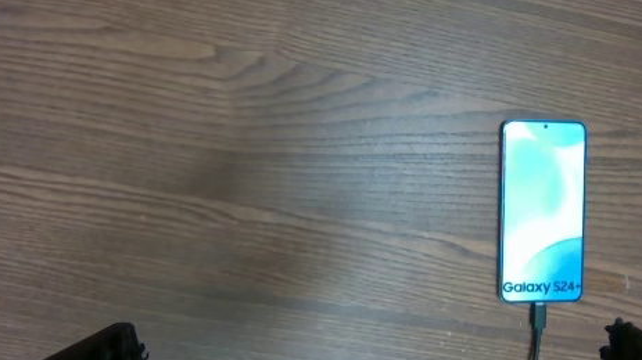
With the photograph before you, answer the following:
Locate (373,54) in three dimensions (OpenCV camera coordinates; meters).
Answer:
(0.045, -0.105, 0.377)

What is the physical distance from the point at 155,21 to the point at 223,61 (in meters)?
0.06

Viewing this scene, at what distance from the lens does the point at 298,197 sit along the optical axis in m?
0.38

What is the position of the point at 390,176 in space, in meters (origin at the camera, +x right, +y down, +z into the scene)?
(0.059, -0.003, 0.377)

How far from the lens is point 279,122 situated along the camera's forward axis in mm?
376

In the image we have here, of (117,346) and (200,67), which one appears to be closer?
(117,346)

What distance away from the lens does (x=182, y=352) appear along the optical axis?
1.233 ft

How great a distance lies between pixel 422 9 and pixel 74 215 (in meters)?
0.33

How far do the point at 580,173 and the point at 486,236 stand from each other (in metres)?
0.10

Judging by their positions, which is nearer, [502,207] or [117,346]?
[117,346]

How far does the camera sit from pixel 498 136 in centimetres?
37.9

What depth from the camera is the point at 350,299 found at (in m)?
0.38

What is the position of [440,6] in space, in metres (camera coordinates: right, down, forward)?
(0.102, -0.148, 0.378)

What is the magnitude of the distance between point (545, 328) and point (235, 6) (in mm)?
383

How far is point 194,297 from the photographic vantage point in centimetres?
37.5

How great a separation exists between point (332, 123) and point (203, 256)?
0.496ft

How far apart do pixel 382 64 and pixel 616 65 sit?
0.21 meters

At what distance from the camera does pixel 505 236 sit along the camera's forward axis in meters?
0.37

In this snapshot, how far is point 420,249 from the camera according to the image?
378 mm

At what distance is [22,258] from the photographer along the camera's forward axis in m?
0.37
